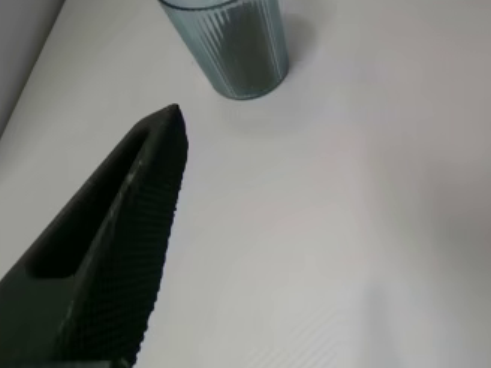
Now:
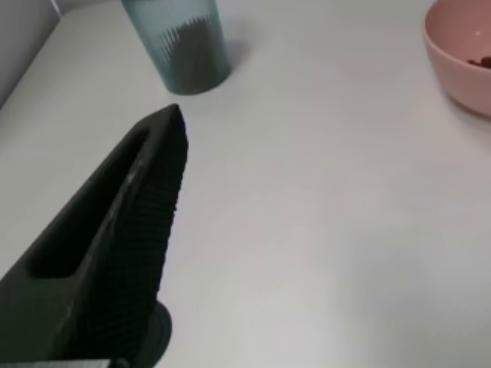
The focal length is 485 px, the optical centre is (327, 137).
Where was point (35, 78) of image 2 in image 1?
[62, 39]
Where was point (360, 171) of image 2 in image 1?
[437, 259]
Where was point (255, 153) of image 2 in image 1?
[312, 206]
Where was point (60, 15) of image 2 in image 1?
out of view
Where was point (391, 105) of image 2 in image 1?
[483, 157]
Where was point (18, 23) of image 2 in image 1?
out of view
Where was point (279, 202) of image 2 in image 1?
[336, 290]
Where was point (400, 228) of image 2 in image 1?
[479, 359]
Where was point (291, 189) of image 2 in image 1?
[352, 271]
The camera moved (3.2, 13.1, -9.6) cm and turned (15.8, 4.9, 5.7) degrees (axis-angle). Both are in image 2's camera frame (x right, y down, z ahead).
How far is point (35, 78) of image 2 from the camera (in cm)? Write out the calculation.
In image 1: (62, 39)
Lens distortion: small
With the camera's turn undone = (62, 39) rotated by (-15.8, -4.9, -5.7) degrees = (6, 202)
Parallax in y = 202 - 78 = 124 px
Pixels from centre = 202 - 137 = 65 px
Depth = (focal length * move down - pixels from centre * move ahead) / parallax = (485 * 13.1 - 65 * (-9.6)) / 124 = (6353.5 - (-624)) / 124 = 6977.5 / 124 = 56.3 cm
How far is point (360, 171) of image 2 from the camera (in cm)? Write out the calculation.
In image 1: (437, 259)
Lens distortion: small
With the camera's turn undone = (437, 259) rotated by (-15.8, -4.9, -5.7) degrees = (424, 401)
Parallax in y = 401 - 171 = 230 px
Pixels from centre = 401 - 137 = 264 px
Depth = (focal length * move down - pixels from centre * move ahead) / parallax = (485 * 13.1 - 264 * (-9.6)) / 230 = (6353.5 - (-2534.4)) / 230 = 8887.9 / 230 = 38.6 cm
